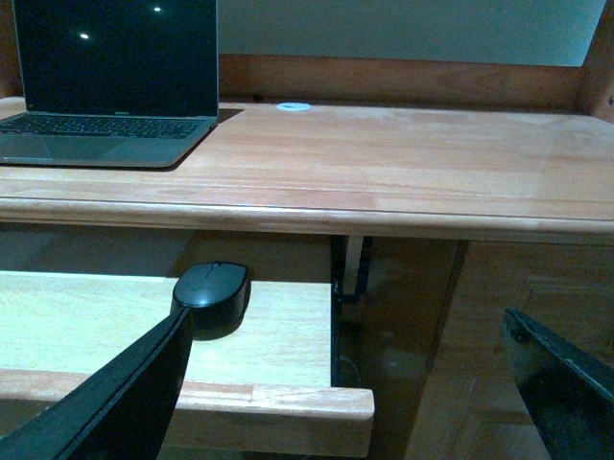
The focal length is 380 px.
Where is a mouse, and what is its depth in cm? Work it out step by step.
Pixel: (212, 288)
Endpoints: (173, 300), (247, 300)
Size in pixels = 247 − 173 = 74 px
Actual size ≈ 5.7 cm
Depth = focal length × actual size / size in pixels = 380 × 5.7 / 74 = 29.3 cm
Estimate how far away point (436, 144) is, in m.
0.50
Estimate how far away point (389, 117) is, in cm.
62.4
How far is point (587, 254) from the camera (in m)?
0.34
